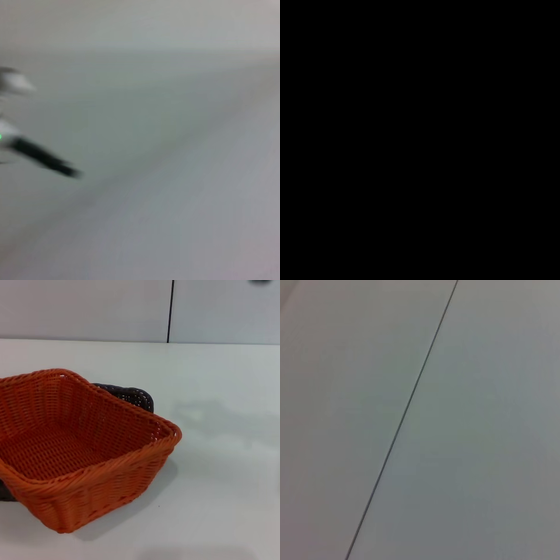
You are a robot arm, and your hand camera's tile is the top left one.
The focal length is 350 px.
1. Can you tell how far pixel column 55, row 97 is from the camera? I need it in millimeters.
Approximately 1367 millimeters.
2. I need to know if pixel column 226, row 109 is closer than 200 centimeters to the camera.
Yes
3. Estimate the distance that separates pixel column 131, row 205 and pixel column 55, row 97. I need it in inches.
It comes to 20.2 inches.
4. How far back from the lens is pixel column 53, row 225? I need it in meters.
Roughly 1.355 meters.
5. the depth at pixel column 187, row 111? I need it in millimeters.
About 1324 millimeters from the camera.
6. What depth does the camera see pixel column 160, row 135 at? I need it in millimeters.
1343 millimeters or so.
